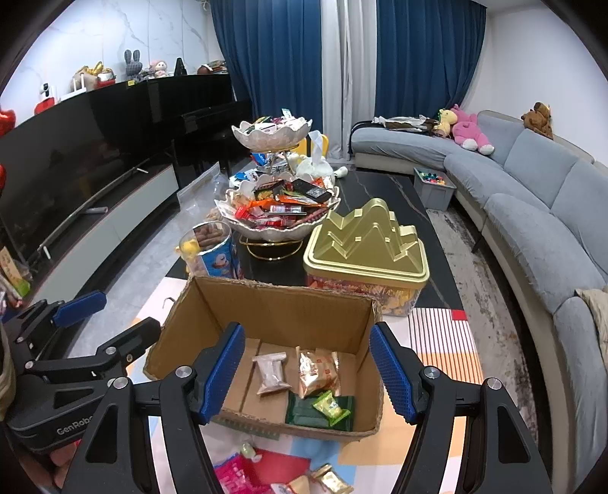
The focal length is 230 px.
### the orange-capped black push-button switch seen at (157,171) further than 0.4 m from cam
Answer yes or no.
I don't see the orange-capped black push-button switch anywhere in the frame.

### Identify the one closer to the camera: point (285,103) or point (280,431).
point (280,431)

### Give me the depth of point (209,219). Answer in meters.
about 0.521 m

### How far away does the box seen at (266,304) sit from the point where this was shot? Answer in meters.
about 0.287 m

